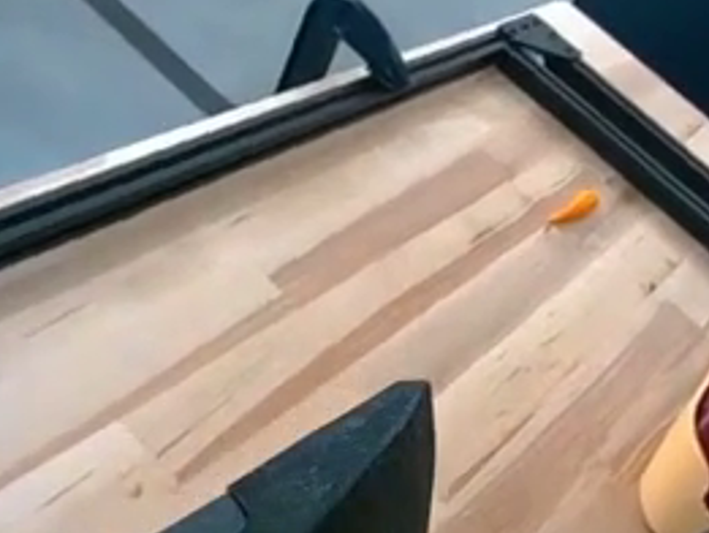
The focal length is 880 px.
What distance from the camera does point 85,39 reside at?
6.385ft

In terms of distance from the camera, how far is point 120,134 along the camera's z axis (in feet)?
5.915

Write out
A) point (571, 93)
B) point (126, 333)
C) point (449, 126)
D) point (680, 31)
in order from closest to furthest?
point (126, 333)
point (449, 126)
point (571, 93)
point (680, 31)

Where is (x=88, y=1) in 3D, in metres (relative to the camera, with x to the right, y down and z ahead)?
(-0.541, -0.559, 2.035)

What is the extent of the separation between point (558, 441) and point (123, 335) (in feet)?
0.784

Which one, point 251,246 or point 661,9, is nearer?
point 251,246

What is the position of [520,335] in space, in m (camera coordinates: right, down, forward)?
(0.104, 0.044, 0.547)

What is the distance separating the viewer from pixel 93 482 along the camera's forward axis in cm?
41.3

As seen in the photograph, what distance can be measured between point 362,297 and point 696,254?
30.1 cm

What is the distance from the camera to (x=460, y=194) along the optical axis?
0.620m

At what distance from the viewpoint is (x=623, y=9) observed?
1675mm

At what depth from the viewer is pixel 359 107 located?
63.0 centimetres

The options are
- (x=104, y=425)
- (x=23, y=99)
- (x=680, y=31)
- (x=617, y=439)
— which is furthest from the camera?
(x=23, y=99)

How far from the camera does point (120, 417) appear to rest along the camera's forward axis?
0.437 m

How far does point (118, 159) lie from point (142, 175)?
0.051 feet

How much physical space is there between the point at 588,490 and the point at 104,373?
10.18 inches

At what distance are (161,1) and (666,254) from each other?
5.586 feet

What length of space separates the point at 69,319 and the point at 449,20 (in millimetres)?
2183

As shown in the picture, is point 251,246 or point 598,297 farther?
point 598,297

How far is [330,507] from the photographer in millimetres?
74

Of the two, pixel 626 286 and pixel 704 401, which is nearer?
pixel 704 401

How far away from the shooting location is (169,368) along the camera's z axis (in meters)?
0.462

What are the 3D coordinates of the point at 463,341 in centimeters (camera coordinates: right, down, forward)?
(6.6, 4.5, 53.0)
